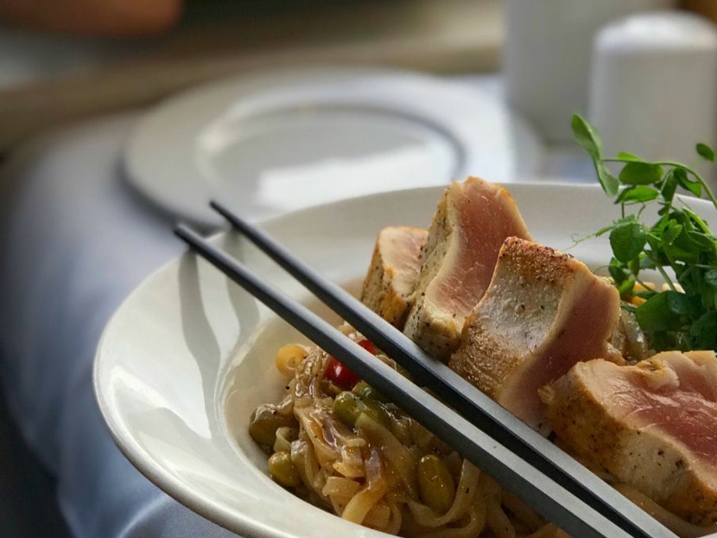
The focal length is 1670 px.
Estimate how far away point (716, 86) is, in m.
0.740
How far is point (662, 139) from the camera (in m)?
0.727
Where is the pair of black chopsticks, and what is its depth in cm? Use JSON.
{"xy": [527, 462], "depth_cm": 44.7}
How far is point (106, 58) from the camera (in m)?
0.954
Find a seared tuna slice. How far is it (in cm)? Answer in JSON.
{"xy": [657, 428], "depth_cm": 47.1}
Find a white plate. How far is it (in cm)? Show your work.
Position in the image: (319, 141)
Opposite edges: (124, 156), (525, 127)
Apparent size = √((525 - 124)² + (156 - 127)²) = 402 px
True size ≈ 19.6 cm
Depth = focal length · true size / apparent size = 1670 · 19.6 / 402 = 81.4 cm
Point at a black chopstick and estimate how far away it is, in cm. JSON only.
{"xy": [537, 489], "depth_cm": 42.4}
